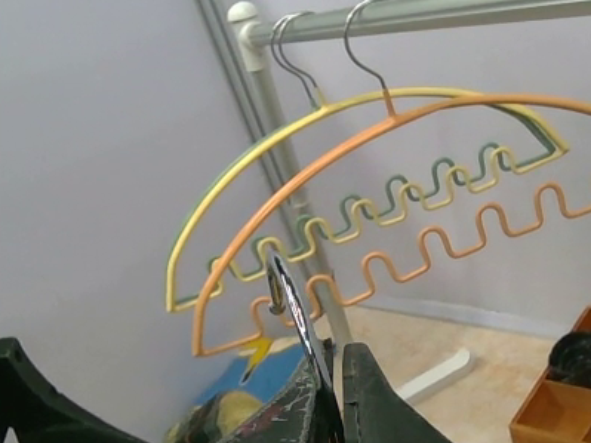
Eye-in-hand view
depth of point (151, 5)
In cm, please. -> Approx. 96.6 centimeters
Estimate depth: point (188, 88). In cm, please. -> Approx. 101.5 centimeters
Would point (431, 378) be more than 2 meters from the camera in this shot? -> No
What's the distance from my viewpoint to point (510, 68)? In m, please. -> Approx. 0.724 meters
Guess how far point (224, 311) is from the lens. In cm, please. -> Approx. 108.2 centimeters
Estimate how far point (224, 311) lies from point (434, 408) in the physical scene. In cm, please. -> Approx. 44.4 centimeters
